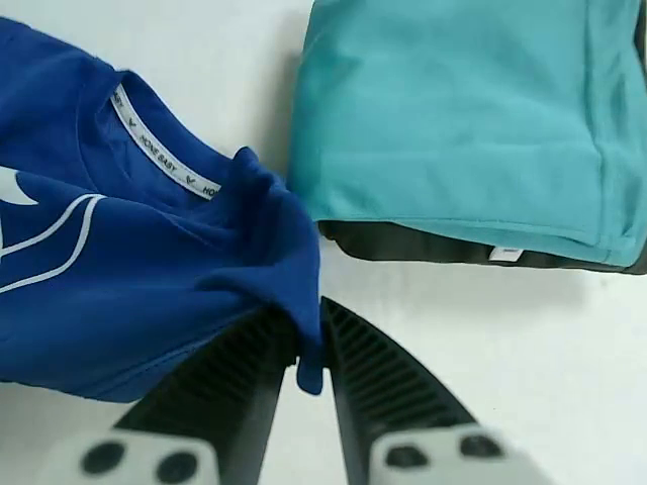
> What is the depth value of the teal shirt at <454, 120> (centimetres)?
20 cm.
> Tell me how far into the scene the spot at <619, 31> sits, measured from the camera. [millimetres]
212 mm.
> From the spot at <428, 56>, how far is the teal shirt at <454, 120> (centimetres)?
4 cm.
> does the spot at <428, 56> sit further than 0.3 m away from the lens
No.
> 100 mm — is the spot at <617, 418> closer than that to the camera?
No.
